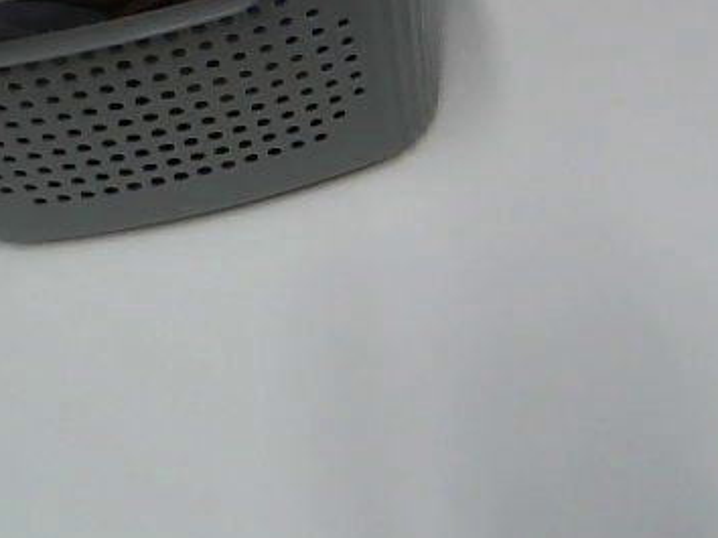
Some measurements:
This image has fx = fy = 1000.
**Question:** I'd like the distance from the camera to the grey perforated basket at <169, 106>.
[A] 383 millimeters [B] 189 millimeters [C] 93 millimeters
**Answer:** A

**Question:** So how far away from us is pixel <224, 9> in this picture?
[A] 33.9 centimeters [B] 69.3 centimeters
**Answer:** A

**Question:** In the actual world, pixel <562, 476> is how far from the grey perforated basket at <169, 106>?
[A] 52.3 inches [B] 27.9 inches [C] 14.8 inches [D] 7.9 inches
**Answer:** D

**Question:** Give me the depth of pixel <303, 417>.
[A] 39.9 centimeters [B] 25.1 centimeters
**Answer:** A

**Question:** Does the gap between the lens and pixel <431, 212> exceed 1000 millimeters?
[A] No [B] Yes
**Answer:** A

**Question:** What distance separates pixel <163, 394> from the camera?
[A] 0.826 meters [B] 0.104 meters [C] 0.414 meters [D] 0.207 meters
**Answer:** C

